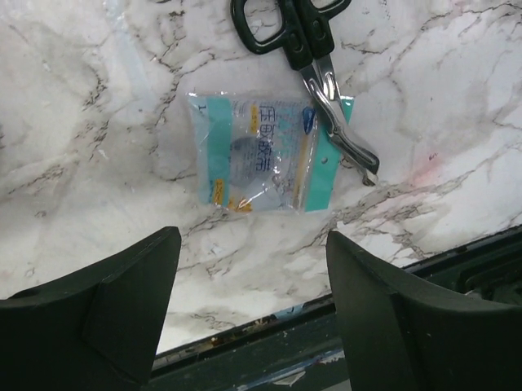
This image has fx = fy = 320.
1. For my lab report, what is the width of the teal packet, in inches?
About 2.6 inches.
2. How far is the teal packet from where the picture was taken, in inches?
About 7.2 inches.
